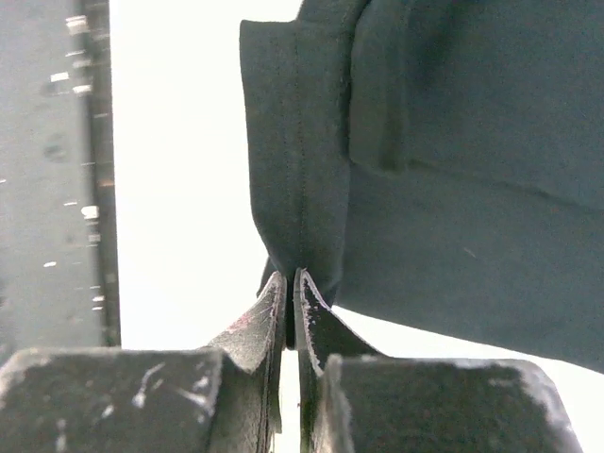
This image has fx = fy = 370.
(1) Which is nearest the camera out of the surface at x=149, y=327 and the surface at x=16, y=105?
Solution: surface at x=16, y=105
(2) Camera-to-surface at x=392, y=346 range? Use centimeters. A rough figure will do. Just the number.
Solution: 23
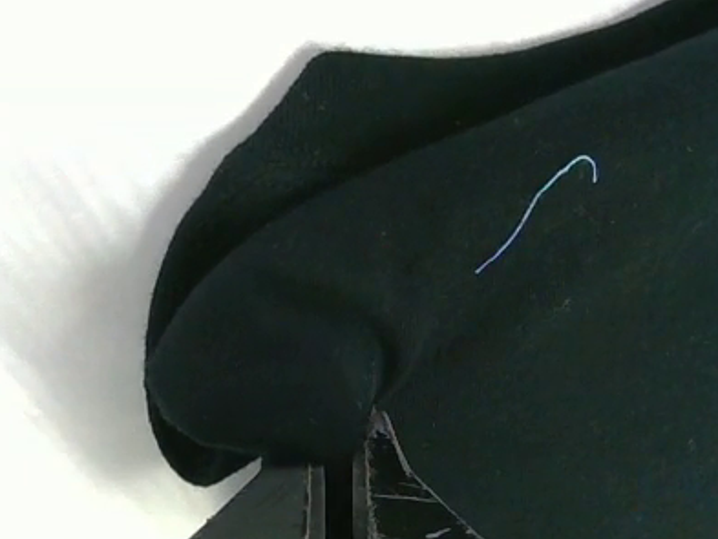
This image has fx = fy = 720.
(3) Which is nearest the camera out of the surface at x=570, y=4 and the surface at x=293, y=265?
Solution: surface at x=293, y=265
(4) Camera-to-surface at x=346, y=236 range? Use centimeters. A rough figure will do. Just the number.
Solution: 13
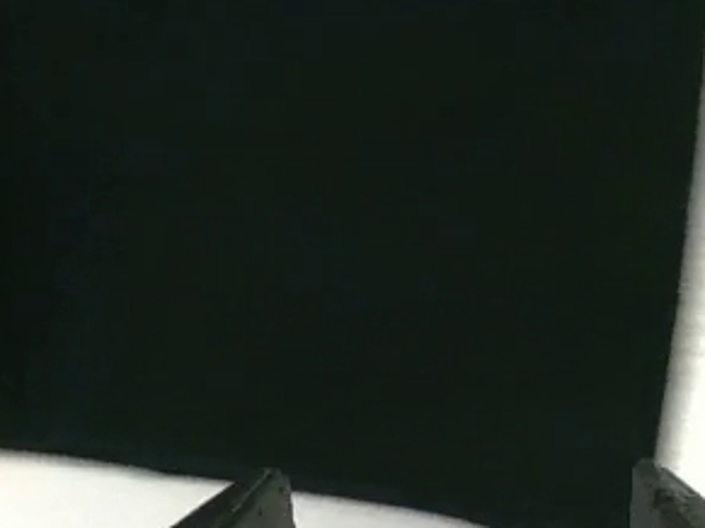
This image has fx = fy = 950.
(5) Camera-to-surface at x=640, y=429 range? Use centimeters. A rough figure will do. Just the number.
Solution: 23
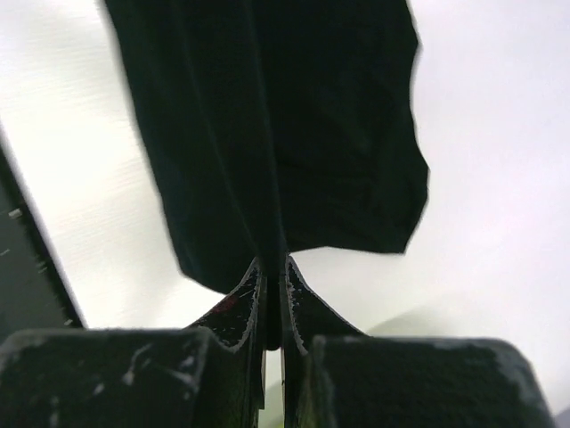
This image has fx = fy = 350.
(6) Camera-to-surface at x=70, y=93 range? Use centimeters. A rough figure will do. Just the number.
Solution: 28
